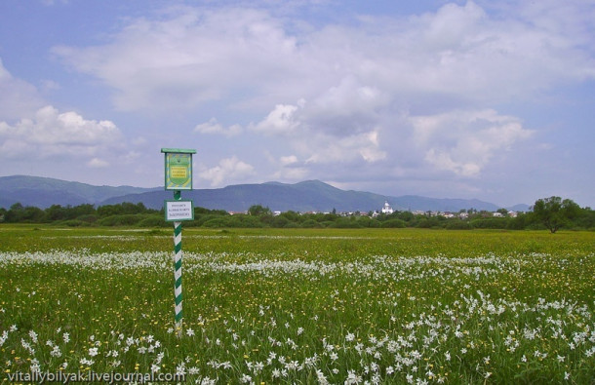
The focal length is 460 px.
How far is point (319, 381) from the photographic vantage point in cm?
550

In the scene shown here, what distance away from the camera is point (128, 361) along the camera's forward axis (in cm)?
658

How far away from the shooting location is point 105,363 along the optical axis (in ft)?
21.1

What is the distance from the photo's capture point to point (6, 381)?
5.68 meters

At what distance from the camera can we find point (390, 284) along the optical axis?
1270 cm

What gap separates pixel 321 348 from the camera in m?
7.04

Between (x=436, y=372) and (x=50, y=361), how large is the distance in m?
5.14

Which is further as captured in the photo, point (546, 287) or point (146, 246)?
point (146, 246)

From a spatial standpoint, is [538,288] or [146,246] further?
[146,246]

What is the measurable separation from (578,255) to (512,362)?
19.3 m

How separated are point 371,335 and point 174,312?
4711 millimetres

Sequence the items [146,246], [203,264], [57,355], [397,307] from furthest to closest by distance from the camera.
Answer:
[146,246]
[203,264]
[397,307]
[57,355]

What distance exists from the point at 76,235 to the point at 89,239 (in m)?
13.0

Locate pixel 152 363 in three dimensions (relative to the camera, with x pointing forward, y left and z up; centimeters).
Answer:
(655, 207, -243)

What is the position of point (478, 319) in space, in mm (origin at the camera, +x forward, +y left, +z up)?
(8602, -3390, -2376)

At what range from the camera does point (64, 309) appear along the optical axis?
9961 millimetres

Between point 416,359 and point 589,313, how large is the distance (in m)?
4.90

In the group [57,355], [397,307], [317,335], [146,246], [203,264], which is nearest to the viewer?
[57,355]

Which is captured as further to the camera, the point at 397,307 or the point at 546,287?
the point at 546,287

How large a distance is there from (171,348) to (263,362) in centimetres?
166

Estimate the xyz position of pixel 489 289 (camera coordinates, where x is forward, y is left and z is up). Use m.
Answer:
(12.34, -5.15, -2.62)

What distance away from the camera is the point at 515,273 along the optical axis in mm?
15195

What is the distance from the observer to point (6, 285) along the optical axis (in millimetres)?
13188
